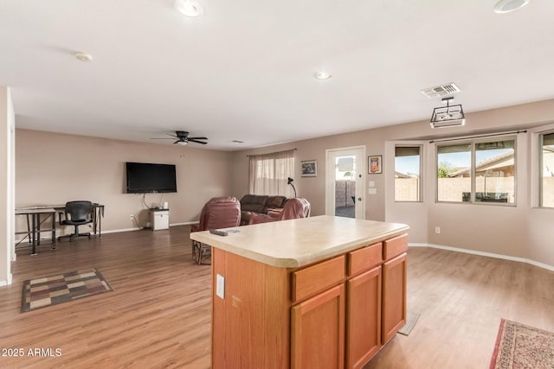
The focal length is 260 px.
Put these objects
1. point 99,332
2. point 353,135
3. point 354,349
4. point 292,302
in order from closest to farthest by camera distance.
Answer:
point 292,302 < point 354,349 < point 99,332 < point 353,135

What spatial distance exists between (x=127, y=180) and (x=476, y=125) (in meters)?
7.85

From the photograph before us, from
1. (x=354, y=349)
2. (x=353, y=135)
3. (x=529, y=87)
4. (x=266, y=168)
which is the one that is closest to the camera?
(x=354, y=349)

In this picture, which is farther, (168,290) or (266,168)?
(266,168)

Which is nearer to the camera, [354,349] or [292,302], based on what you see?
[292,302]

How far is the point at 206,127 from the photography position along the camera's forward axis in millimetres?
5535

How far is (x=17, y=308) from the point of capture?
267 centimetres

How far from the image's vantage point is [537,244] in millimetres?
4055

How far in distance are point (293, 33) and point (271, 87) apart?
120 centimetres

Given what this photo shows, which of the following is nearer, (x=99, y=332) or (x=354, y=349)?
(x=354, y=349)

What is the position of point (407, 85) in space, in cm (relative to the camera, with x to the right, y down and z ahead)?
(156, -118, 313)

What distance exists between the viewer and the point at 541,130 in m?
3.95

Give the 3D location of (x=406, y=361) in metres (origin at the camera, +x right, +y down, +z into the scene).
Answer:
(0.94, 1.30, 1.91)

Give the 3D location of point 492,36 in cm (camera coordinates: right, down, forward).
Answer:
(171, -118, 208)

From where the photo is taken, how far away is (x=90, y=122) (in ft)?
16.6

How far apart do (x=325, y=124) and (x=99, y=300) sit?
4.47 metres

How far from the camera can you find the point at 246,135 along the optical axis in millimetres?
6375

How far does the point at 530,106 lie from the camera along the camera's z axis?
3793mm

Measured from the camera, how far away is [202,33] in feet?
6.79

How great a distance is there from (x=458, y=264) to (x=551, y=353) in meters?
2.33

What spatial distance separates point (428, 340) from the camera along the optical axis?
7.14 feet

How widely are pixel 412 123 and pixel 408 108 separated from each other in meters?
1.07

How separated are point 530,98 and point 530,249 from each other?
7.73ft
